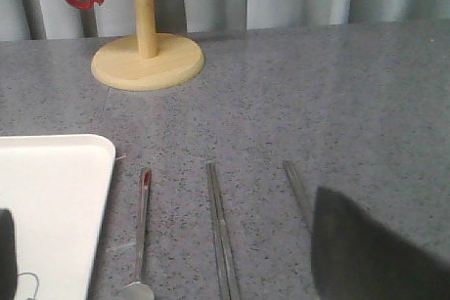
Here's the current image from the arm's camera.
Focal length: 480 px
Shift the hand to face the fork @ [138, 296]: how much over and up or down?
Answer: 1.7 cm left, then 16.7 cm down
How far must you still advance to be level with the fork @ [138, 296]?
Answer: 16.8 cm
